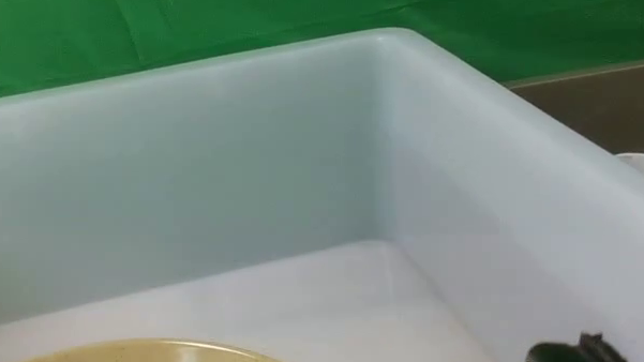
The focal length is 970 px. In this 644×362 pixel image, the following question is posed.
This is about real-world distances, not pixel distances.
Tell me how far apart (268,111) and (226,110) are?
28 mm

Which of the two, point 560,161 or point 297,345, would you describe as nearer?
point 560,161

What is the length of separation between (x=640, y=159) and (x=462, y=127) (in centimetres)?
21.8

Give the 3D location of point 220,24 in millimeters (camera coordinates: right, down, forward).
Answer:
(-70, -108, 662)

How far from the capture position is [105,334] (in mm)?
615

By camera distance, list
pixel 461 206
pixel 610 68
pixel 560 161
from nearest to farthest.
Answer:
pixel 560 161
pixel 461 206
pixel 610 68

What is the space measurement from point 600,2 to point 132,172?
370 millimetres

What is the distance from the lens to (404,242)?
0.672 metres

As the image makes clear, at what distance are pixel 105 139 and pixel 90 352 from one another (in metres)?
0.200

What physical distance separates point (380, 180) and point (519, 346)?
183 millimetres

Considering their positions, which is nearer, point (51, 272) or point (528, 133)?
point (528, 133)

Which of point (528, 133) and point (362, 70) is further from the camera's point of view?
point (362, 70)

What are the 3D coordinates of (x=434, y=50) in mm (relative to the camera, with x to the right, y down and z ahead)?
(72, -84, 625)

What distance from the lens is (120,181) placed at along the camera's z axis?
0.625 m

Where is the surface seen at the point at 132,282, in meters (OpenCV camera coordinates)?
(-0.129, 0.069, 0.654)

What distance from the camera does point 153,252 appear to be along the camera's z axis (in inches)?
25.61

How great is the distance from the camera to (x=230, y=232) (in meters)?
0.662

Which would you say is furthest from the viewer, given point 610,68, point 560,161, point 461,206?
point 610,68

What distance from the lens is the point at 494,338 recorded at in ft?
1.836

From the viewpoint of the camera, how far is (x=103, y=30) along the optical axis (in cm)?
64.2

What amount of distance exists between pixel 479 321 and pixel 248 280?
0.167m

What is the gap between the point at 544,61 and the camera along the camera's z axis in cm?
74.0

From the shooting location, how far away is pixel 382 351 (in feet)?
1.893
